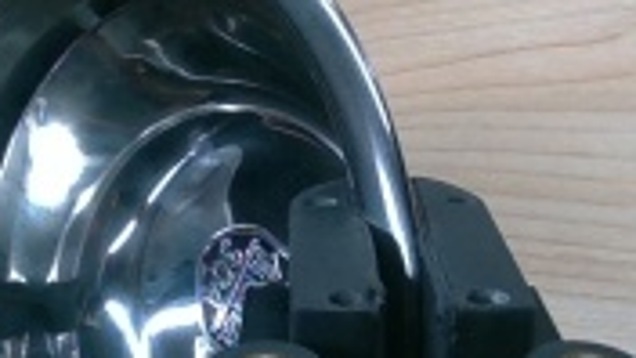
Pixel (399, 226) is at a depth of 8.9 cm.
The distance from the camera to pixel (605, 70) is 21.1 cm.
Pixel (587, 280) lies at a distance from pixel (23, 330) of about 13.2 cm.
Relative to the camera, pixel (48, 16) sits at a depth of 16.4 cm.
From the lens, pixel (587, 280) is about 17.3 cm away.
Of pixel (460, 301) and pixel (23, 330), the one with the larger depth is pixel (23, 330).
The image puts pixel (489, 74) at a depth of 23.4 cm.
distance from pixel (460, 301) to pixel (605, 70) is roughly 15.6 cm
